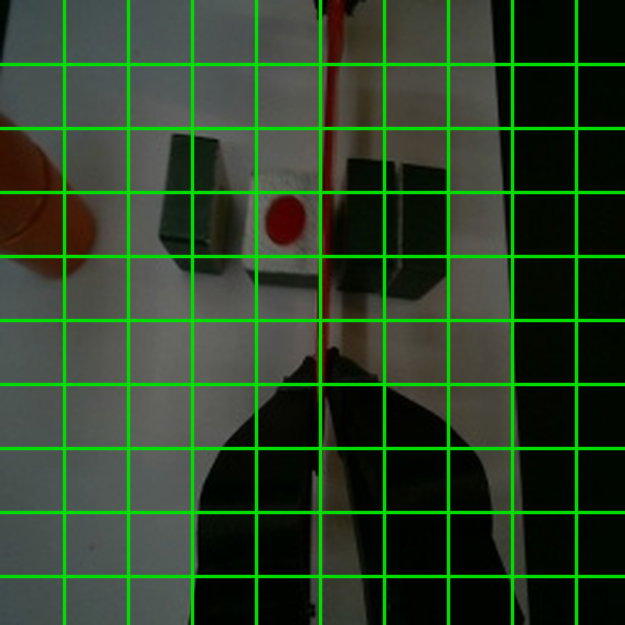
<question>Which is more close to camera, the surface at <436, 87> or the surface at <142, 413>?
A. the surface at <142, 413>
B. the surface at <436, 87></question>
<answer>A</answer>
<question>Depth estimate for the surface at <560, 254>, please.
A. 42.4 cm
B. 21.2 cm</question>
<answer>B</answer>
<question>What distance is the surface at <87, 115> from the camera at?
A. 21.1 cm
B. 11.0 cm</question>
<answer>A</answer>
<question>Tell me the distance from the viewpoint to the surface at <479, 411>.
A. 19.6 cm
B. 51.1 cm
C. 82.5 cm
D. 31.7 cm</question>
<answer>A</answer>
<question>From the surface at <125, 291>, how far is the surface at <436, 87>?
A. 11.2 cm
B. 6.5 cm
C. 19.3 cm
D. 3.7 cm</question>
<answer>C</answer>
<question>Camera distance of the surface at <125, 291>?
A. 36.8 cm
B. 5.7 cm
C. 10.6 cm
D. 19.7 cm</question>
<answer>D</answer>
